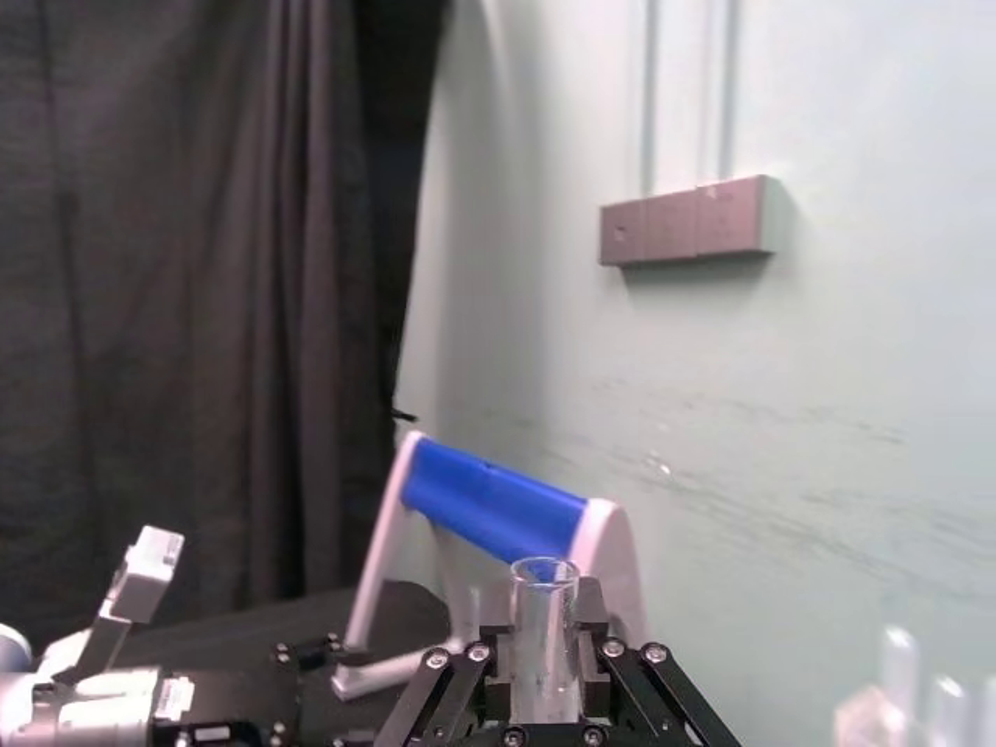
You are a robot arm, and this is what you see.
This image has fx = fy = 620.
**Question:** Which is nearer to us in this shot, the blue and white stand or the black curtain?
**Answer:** Of the black curtain and the blue and white stand, the one nearer the lens is the blue and white stand.

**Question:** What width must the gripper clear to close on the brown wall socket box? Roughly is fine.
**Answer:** To grasp the brown wall socket box, the gripper must open about 9 cm.

